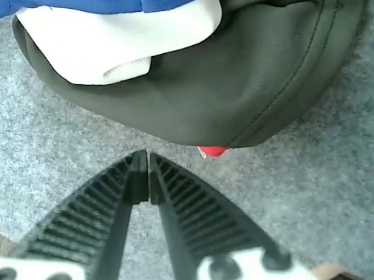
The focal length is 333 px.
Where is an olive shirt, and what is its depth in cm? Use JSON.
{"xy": [278, 66], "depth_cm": 14.7}
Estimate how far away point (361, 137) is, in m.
0.170
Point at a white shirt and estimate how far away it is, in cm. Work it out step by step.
Position in the image: (116, 44)
Edge pixels: (39, 48), (211, 33)
Size in the image = √((211 − 39)² + (48 − 33)²) = 173 px
Physical size ≈ 8.4 cm
Distance = focal length × physical size / size in the image = 333 × 8.4 / 173 = 16.2 cm
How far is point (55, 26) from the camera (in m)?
0.151
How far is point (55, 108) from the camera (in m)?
0.230
